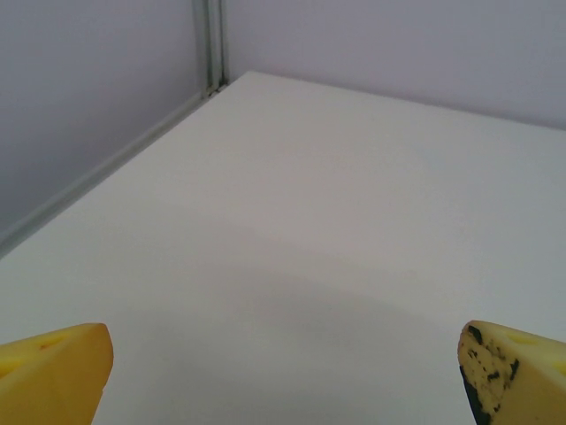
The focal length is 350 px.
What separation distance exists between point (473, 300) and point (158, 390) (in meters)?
0.192

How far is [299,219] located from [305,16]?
1.041 feet

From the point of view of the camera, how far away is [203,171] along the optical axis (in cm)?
31.0

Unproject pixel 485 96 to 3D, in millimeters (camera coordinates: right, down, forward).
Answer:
(257, -145, 430)

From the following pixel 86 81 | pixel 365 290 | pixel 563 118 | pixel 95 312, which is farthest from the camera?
pixel 563 118

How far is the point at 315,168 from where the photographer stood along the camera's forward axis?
0.324 m

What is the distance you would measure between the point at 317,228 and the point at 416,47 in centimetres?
30.5

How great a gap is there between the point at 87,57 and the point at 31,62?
0.059 m

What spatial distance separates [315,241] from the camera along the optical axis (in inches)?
9.90

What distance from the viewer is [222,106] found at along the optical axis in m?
0.415

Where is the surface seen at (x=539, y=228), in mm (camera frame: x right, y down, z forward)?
(209, 13, 276)

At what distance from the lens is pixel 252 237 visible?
0.821 ft

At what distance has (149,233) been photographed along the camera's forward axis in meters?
0.247

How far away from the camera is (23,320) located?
7.53 inches

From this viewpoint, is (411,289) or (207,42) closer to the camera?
(411,289)

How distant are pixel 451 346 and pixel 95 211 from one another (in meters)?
0.258

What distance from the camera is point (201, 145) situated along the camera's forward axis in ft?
1.127

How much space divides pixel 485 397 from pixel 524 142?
15.94 inches

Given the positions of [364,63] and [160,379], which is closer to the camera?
[160,379]

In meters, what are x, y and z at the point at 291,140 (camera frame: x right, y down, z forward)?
(0.012, -0.075, 0.362)

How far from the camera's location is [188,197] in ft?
0.922

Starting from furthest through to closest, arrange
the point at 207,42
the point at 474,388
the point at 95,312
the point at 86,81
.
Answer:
the point at 207,42
the point at 86,81
the point at 95,312
the point at 474,388
